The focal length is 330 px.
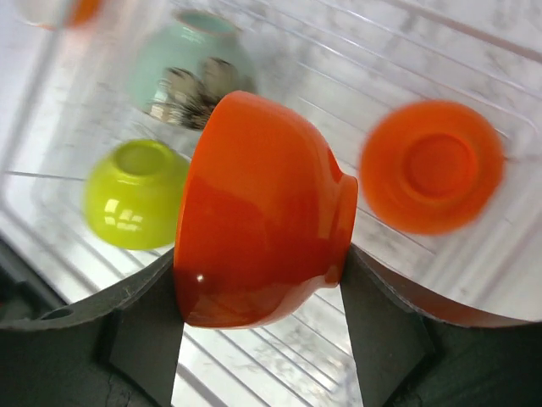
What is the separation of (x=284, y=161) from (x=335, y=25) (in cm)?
27.0

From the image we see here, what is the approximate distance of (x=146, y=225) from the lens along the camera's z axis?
280 mm

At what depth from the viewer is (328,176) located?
0.421ft

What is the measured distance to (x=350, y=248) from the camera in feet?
0.431

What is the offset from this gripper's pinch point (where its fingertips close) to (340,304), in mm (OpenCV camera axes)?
(73, 79, 179)

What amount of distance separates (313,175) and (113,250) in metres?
0.380

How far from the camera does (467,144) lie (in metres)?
0.222

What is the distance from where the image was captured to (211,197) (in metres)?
0.108

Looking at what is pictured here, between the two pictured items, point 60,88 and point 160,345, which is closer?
point 160,345

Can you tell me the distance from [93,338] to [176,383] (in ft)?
1.291

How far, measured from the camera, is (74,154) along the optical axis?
0.444 meters

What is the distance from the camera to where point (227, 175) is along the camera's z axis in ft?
0.359

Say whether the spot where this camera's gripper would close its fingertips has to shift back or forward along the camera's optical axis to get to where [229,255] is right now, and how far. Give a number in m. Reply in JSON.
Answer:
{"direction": "back", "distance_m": 0.039}

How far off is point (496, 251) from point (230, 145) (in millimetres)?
275

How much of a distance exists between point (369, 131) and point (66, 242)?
419 mm

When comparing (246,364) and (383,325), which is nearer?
(383,325)

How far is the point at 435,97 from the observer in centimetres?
29.5

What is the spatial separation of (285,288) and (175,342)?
0.144 ft

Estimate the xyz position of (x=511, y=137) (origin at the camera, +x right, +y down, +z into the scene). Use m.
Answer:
(0.204, -0.056, 0.276)

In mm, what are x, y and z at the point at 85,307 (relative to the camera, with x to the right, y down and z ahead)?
(-44, 25, 79)

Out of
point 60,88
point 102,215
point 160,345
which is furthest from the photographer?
point 60,88

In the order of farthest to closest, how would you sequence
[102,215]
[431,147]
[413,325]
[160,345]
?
[102,215]
[431,147]
[160,345]
[413,325]

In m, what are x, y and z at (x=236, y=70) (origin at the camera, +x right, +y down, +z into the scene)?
(-0.026, -0.105, 0.259)

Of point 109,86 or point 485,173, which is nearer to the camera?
point 485,173

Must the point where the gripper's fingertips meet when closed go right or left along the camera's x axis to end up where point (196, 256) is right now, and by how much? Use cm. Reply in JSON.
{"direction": "left", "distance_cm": 2.2}

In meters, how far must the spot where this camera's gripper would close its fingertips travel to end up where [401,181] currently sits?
0.134

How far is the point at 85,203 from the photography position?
0.292m
